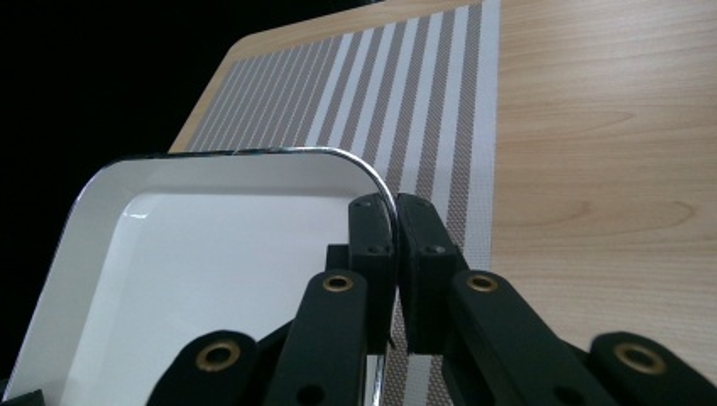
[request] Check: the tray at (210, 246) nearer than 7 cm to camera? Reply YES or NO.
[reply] NO
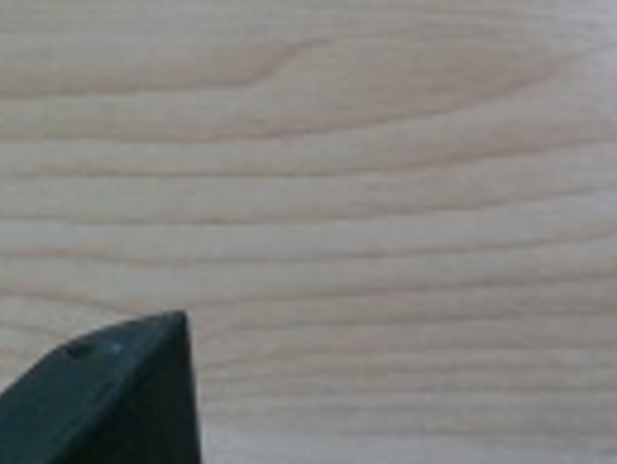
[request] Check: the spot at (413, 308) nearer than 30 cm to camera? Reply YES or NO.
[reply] YES
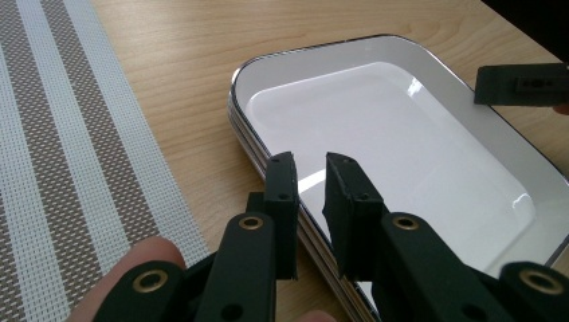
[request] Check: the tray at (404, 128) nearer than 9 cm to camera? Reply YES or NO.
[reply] NO
